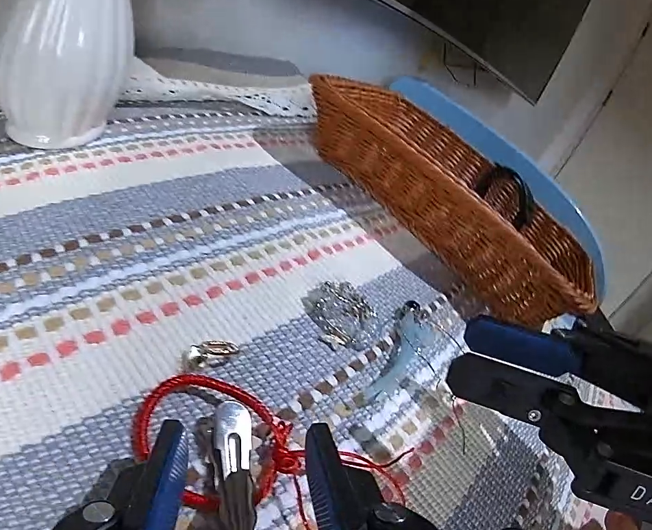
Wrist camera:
What's the distance to the spot at column 10, row 427 from the camera position? A rough figure will do. -> 11 centimetres
From the camera's point of view, which is nearer: the spot at column 516, row 68 or the silver hair clip at column 233, row 457? -> the silver hair clip at column 233, row 457
How far is the spot at column 390, row 31 from where the picture was taken? A rough figure will do. -> 59 centimetres
